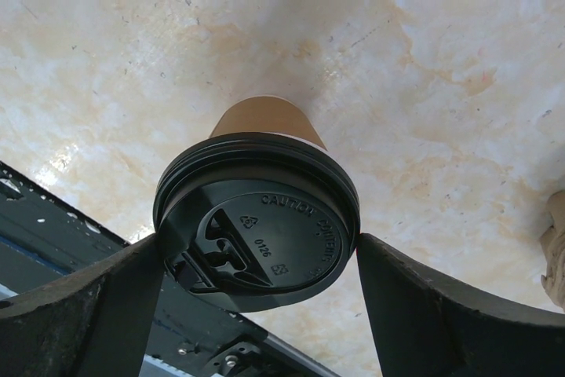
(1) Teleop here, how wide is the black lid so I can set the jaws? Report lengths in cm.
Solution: ~8.0 centimetres
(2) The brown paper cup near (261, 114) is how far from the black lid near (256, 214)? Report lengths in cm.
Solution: ~6.9 centimetres
